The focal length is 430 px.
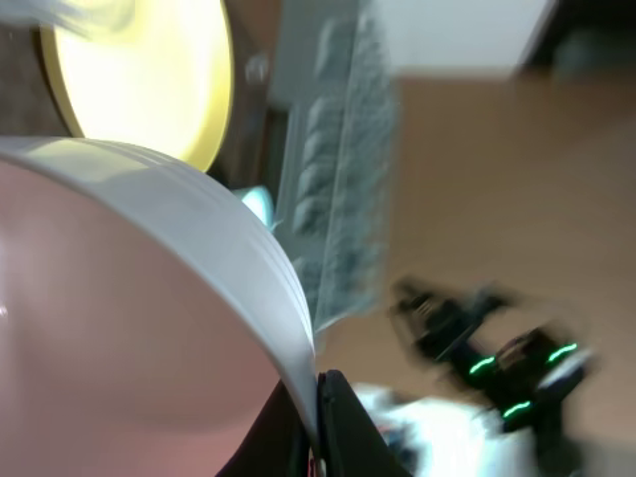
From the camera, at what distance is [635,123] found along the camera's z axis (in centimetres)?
95.4

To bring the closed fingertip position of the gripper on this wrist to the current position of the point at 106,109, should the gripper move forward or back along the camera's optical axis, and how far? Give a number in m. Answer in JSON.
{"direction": "forward", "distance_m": 0.175}

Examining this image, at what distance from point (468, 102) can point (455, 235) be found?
323 mm

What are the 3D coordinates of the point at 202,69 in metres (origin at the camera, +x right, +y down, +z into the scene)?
(-0.098, -0.142, 0.360)

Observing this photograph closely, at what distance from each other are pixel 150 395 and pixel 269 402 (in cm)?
8.5

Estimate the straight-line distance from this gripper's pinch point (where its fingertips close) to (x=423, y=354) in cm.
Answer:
46.1

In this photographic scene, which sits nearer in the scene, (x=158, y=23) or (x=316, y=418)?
(x=316, y=418)

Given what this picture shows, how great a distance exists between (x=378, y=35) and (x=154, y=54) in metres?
0.420

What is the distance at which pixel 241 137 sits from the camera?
1.505 feet

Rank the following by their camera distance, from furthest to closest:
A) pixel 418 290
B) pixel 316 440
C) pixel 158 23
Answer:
pixel 418 290 → pixel 158 23 → pixel 316 440

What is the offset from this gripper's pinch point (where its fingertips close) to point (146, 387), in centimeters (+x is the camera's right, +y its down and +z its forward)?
(-5.4, 1.6, 4.7)

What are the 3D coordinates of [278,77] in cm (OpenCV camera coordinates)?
(-4.8, -19.7, 52.6)

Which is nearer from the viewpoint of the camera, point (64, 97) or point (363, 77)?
point (64, 97)

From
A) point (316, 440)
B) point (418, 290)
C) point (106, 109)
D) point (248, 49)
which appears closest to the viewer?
point (316, 440)

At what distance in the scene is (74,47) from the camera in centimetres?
24.0

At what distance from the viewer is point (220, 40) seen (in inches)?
14.23

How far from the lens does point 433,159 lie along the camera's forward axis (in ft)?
3.491

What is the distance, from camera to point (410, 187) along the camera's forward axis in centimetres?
107.5

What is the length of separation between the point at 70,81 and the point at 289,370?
0.785 ft

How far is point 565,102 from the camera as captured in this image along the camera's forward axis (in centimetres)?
99.3

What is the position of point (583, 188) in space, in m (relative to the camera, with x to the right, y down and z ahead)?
(0.599, -0.112, 0.977)

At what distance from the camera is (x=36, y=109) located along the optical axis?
0.743ft

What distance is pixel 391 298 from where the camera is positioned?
1.077 meters

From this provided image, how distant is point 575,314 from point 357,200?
0.557 m

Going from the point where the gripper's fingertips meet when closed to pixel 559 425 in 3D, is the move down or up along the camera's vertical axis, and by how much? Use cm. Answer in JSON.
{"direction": "down", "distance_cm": 17.2}

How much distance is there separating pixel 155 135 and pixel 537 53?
3.002 feet
